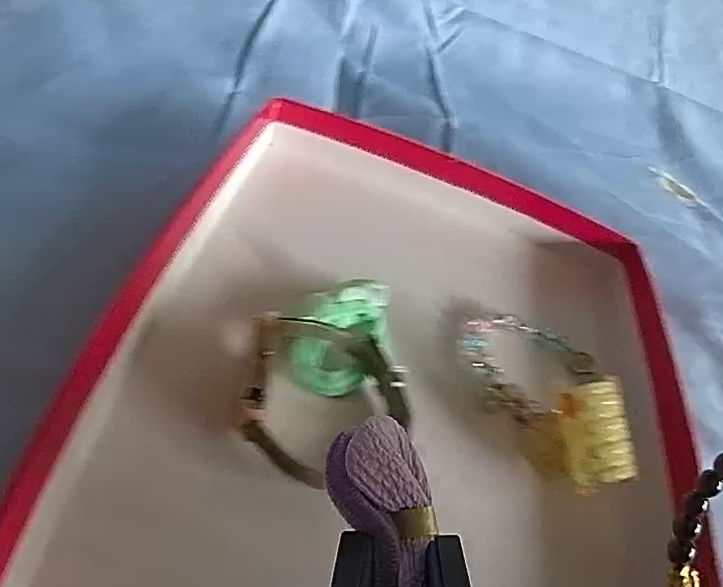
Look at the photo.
- Compute the depth of the spot at pixel (94, 121) in camera coordinates.
- 31.0 cm
- If I'm looking through this camera, how far away is the blue bedsheet near (30, 44)?
- 35.0 cm
- ok so the spot at pixel (396, 511) and the spot at pixel (481, 498), which one is further away from the camera in this shot
- the spot at pixel (481, 498)
- More than 6.3 cm between the camera and the red-rimmed box near (48, 431)?
- yes
